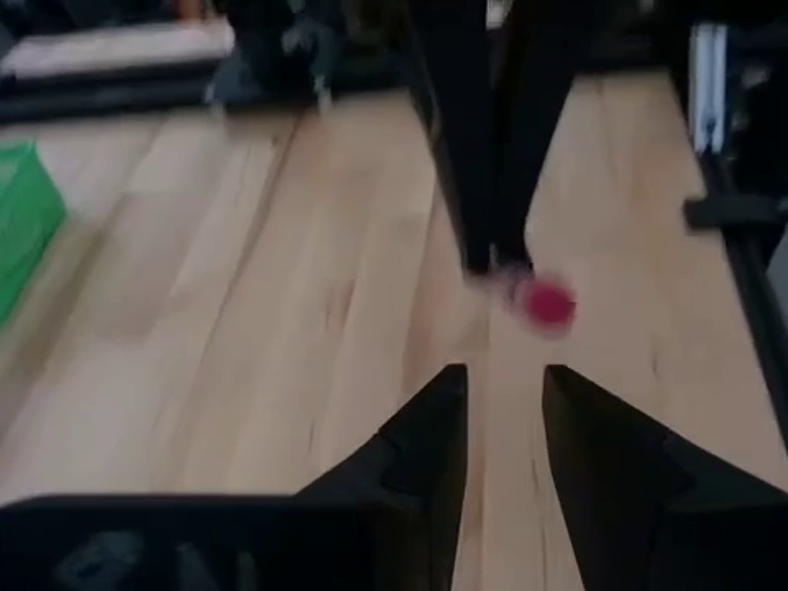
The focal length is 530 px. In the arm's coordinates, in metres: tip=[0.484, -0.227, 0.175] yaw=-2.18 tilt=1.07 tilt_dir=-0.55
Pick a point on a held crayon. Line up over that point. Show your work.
Held crayon: at (549, 304)
Spot straight below the gripper: (516, 393)
Offset right in the image ~ 0.006 m
Offset up in the image ~ 0.002 m
Image right, in the arm's axes = (cos(yaw), sin(yaw)) = (cos(-2.18), sin(-2.18)) = (-0.572, -0.820)
Image up, in the arm's axes = (-sin(yaw), cos(yaw)) = (0.820, -0.572)
Move = offset right * image right + offset up * image up = 0.006 * (-0.572, -0.820) + 0.002 * (0.820, -0.572) = (-0.002, -0.006) m
New position = tip + move = (0.484, -0.227) + (-0.002, -0.006) = (0.482, -0.233) m
Distance to move = sqrt((-0.002)**2 + (-0.006)**2) = 0.006 m
Lined up before moving (within 0.02 m)? 0.006 < 0.02, so yes
